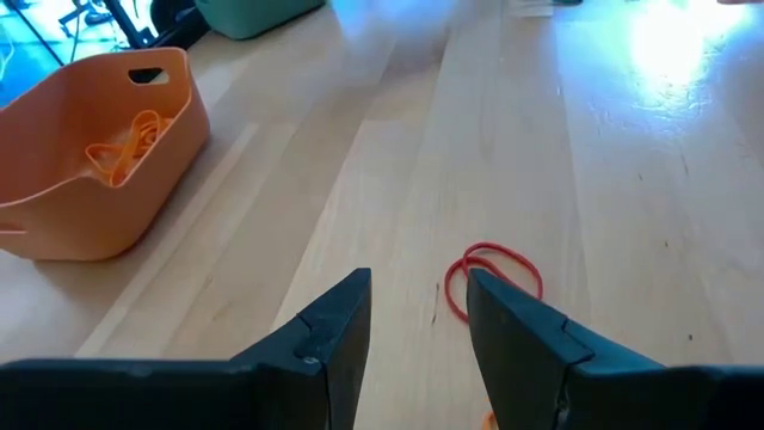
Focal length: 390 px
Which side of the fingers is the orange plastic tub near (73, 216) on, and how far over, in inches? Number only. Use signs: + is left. +6.5
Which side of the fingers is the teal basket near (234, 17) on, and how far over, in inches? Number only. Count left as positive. +6.5
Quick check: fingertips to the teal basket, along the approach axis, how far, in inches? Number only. 13.4
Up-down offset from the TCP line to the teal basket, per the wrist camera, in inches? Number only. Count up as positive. +4.5
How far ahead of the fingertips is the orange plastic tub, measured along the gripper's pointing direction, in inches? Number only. 3.2
